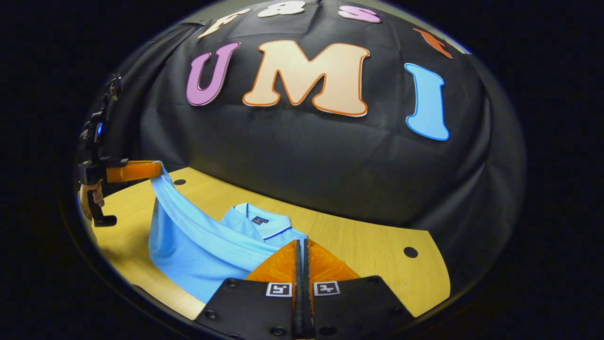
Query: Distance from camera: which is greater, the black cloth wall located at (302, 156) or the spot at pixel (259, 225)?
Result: the black cloth wall located at (302, 156)
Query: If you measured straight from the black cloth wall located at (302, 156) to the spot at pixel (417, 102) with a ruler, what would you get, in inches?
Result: 16.5 inches
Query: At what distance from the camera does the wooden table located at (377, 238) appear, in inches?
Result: 14.7 inches
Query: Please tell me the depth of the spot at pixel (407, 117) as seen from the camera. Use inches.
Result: 13.0 inches
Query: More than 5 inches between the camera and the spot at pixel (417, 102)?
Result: yep
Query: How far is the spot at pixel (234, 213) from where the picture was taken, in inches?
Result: 15.0 inches
